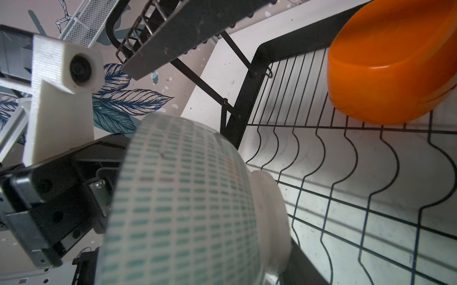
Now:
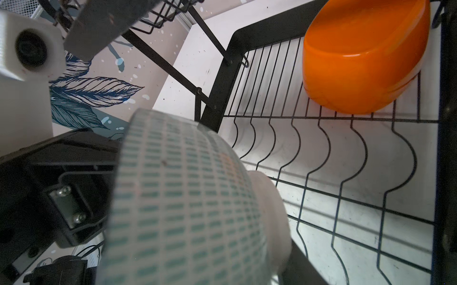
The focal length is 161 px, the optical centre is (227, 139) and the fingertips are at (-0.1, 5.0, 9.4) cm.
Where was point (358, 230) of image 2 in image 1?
[389, 247]
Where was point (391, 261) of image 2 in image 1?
[429, 283]
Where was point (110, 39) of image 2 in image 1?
[161, 64]
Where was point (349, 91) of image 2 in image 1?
[377, 101]
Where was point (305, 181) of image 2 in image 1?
[330, 192]
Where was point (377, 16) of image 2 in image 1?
[407, 28]
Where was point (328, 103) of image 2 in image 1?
[355, 113]
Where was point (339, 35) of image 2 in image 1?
[365, 47]
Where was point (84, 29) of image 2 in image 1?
[142, 58]
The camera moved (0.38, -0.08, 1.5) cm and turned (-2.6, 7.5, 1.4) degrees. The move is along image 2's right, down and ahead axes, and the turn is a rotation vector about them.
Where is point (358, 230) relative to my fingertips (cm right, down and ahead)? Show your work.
In image 1: (389, 247)
Lens distortion: small
Corrected for the turn = (389, 247) rotated by (2.6, -7.5, -1.4) degrees = (350, 223)
Parallax in x = 350 − 358 = -8 px, too small to triangulate
Estimated depth ≈ 16.1 cm
Right of the camera ≈ 13.1 cm
Down from the camera ≈ 8.6 cm
Offset = (right, down, depth) − fingertips = (13.1, 8.6, 16.1) − (-0.1, 5.0, 9.4) = (13.2, 3.6, 6.7) cm
Between the fingers? no
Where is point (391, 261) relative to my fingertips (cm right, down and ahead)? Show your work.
In image 1: (429, 283)
Lens distortion: small
Corrected for the turn = (429, 283) rotated by (2.6, -7.5, -1.4) degrees = (379, 249)
Parallax in x = 379 − 391 = -12 px
Pixels from centre = 379 − 227 = 152 px
Depth = (focal length × move right − pixels from centre × move ahead) / parallax = (161 × 0.38 − 152 × 1.5) / (-12) = (61.18 − 228) / (-12) = -166.82 / (-12) = 13.9 cm
Right of the camera ≈ 14.2 cm
Down from the camera ≈ 9.9 cm
Offset = (right, down, depth) − fingertips = (14.2, 9.9, 13.9) − (-0.1, 5.0, 9.4) = (14.3, 4.9, 4.5) cm
Between the fingers? no
